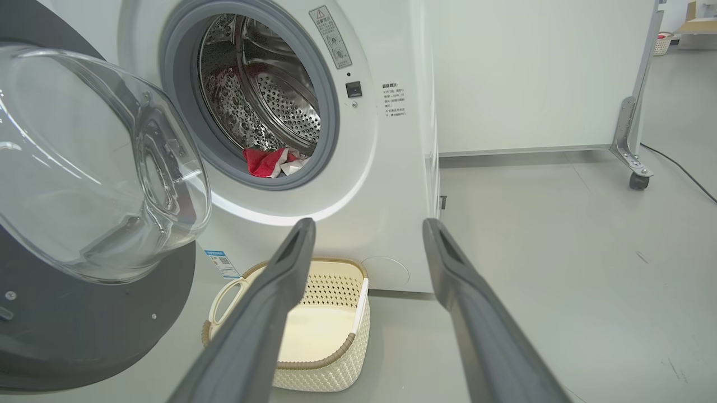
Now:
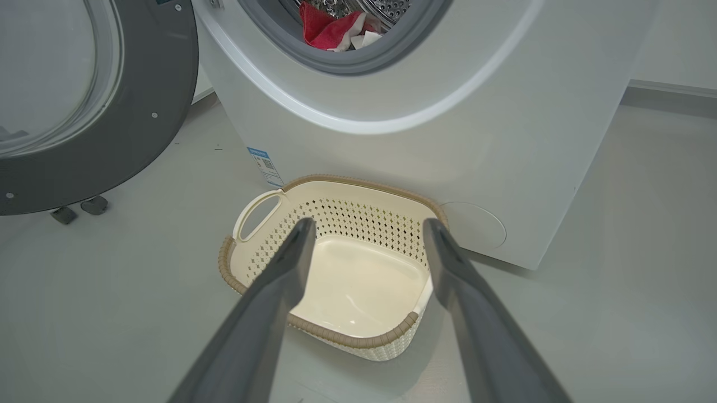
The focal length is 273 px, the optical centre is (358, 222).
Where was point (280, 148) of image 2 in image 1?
[237, 244]
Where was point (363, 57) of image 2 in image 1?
[293, 178]
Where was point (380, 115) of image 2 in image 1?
[309, 212]
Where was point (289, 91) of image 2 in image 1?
[242, 204]
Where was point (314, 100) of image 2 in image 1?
[262, 208]
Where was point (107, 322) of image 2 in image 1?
out of view
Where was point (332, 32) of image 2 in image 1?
[267, 164]
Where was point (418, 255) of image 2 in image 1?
[352, 303]
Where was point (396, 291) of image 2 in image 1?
[345, 333]
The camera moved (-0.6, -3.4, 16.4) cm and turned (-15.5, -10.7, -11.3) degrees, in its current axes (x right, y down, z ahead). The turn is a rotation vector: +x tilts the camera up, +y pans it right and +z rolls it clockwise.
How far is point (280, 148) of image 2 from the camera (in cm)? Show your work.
Match in image 1: (237, 244)
Lens distortion: small
Without the rotation = (237, 244) rotated by (15.5, 10.7, 11.3) degrees = (297, 152)
Parallax in x = 297 − 280 = 17 px
Pixels from centre = 297 − 358 = -61 px
Depth = (focal length × move right − pixels from centre × move ahead) / parallax = (273 × (-0.6) − (-61) × 16.4) / 17 = (-163.8 − (-1000.4)) / 17 = 836.6 / 17 = 49.2 cm
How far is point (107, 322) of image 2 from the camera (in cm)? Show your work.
Match in image 1: out of view, so can't triangulate
Estimated depth ≈ 46.4 cm
